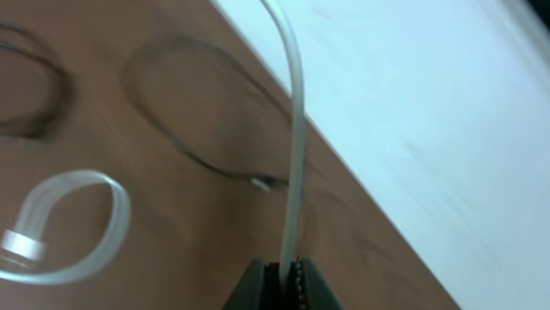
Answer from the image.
[request] What distance separates the spot at pixel 226,37 from the camera?
Options: 32 centimeters | 65 centimeters
[reply] 65 centimeters
[request] What distance separates the spot at pixel 416,223 from the camera?
Options: 269 centimeters | 65 centimeters | 132 centimeters
[reply] 65 centimeters
[request] What distance separates the spot at pixel 235,55 from the camera?
Options: 46 centimeters | 65 centimeters
[reply] 65 centimeters
[request] What distance separates the spot at pixel 73,238 from the camera?
Options: 39 centimeters | 70 centimeters
[reply] 39 centimeters
